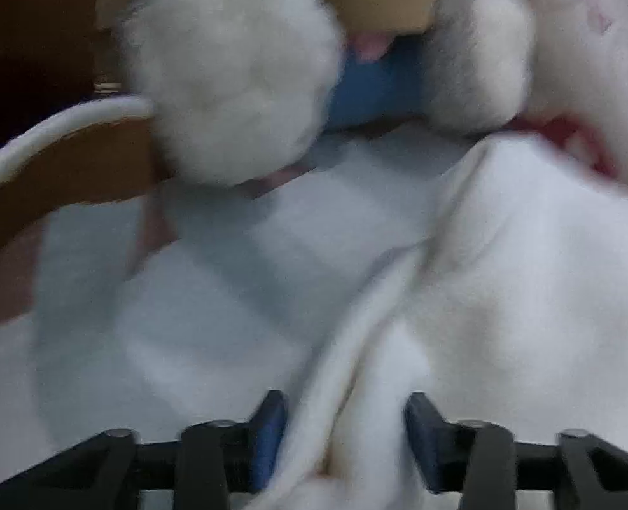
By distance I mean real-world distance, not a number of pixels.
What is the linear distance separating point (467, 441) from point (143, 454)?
71mm

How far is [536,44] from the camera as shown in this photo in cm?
33.3

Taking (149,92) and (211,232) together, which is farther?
(211,232)

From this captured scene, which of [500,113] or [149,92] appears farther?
[500,113]

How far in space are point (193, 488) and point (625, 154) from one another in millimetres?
401

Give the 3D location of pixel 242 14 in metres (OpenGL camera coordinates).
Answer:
(-0.029, 0.096, -0.169)

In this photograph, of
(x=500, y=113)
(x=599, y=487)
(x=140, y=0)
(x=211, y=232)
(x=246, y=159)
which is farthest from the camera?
(x=500, y=113)

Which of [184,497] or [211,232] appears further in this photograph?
[211,232]

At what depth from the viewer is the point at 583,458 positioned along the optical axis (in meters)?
0.074

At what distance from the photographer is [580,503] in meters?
0.059

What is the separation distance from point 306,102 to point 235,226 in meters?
0.089

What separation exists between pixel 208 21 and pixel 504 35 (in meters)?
0.203

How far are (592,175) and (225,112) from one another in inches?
13.32

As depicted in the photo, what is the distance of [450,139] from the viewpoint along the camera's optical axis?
414 millimetres

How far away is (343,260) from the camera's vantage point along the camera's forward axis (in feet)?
0.877

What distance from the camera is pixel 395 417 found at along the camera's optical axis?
0.132m

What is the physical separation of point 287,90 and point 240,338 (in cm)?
11.3

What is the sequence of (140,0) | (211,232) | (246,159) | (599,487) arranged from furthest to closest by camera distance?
(211,232)
(246,159)
(140,0)
(599,487)

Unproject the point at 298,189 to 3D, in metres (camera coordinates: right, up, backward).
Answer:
(-0.010, 0.043, -0.306)

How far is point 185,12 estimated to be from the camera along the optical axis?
163 millimetres

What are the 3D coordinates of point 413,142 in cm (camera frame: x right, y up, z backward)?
(8.4, 9.7, -39.0)

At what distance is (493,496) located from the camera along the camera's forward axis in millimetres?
66

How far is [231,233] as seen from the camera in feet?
0.853
